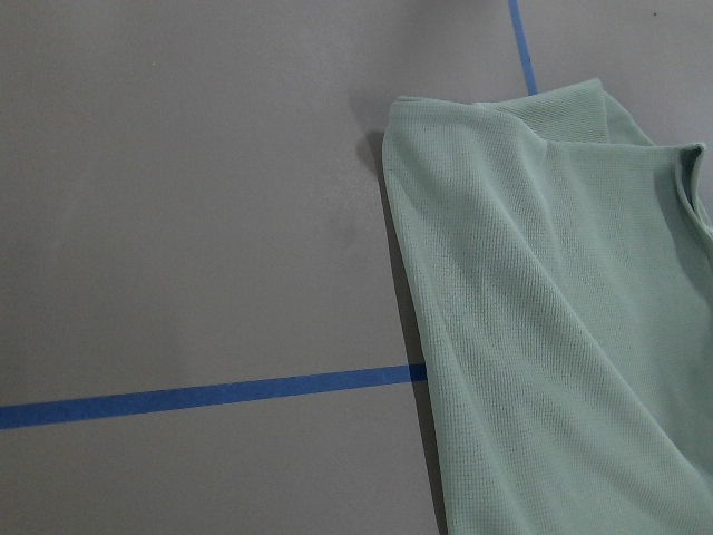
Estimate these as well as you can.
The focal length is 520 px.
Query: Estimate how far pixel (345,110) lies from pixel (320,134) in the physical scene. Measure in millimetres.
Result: 27
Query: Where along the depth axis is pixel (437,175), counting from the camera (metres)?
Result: 0.35
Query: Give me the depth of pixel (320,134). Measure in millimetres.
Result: 327
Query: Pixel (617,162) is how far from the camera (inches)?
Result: 17
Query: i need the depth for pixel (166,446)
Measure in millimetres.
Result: 245
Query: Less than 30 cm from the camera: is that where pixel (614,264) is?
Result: no
